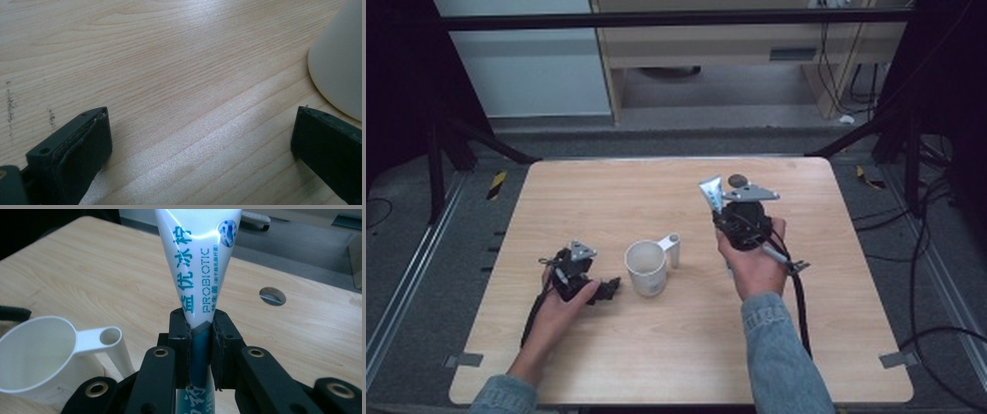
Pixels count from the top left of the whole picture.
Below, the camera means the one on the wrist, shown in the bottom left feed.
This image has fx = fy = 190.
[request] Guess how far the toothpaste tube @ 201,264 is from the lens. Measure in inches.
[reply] 3.2 in
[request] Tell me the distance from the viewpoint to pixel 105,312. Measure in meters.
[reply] 0.318 m
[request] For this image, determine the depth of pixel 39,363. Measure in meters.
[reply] 0.209 m
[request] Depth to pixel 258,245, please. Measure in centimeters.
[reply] 152.8 cm
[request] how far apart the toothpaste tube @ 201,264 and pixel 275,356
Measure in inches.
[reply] 9.9 in
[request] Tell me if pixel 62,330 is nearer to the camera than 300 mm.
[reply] Yes
